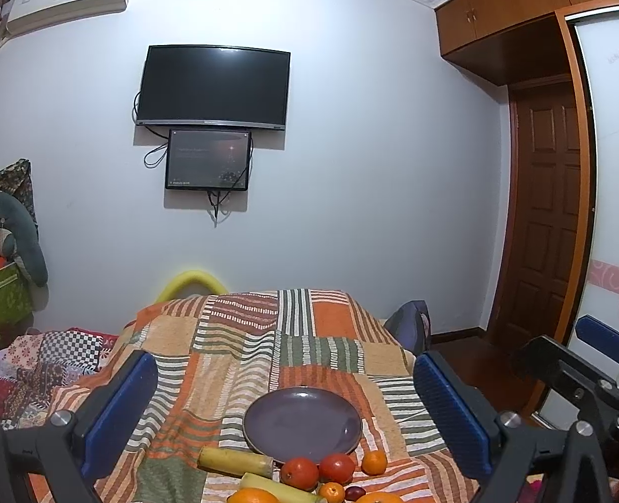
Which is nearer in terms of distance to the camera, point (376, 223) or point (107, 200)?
point (107, 200)

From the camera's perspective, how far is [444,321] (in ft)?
6.85

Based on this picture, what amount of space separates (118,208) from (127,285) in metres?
0.40

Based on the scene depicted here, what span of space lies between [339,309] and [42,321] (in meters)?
1.67

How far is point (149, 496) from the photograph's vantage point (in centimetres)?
24.7

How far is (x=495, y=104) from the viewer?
1914 millimetres

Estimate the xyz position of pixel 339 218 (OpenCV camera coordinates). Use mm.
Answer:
(162, -178, 1678)

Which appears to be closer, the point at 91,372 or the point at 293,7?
the point at 91,372

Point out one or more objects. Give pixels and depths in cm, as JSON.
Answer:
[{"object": "plate", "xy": [303, 425], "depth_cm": 45.9}, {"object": "fruits", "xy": [334, 494], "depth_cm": 29.2}, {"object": "blanket-covered tabletop", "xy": [235, 343], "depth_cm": 68.0}]

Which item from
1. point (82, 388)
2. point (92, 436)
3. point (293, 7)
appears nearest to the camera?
point (92, 436)

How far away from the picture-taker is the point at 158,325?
67.0 centimetres

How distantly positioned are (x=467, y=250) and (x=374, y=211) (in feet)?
2.79

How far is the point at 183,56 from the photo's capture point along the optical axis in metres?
1.21

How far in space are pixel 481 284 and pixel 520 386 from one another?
88.3 cm

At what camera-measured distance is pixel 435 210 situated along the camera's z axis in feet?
6.14

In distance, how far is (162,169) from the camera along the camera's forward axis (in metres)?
1.35

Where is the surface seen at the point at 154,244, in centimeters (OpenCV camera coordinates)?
(-77.2, -4.1, 140.6)

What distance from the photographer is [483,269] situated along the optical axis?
212.1 centimetres
